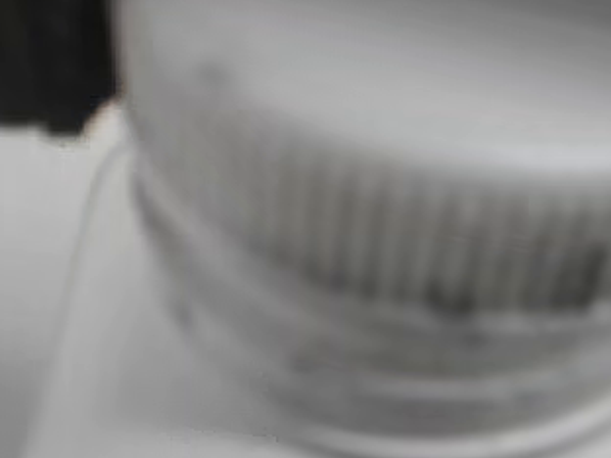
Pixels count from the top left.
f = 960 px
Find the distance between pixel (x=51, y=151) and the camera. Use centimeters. Approx. 18.7 cm
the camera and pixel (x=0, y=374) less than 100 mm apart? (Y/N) N
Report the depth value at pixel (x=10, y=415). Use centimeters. Approx. 15.3 cm
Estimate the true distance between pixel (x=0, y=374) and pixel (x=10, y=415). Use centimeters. Approx. 0.8 cm
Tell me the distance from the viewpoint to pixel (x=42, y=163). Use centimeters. Approx. 18.5 cm
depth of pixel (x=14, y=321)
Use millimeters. Approx. 163 mm
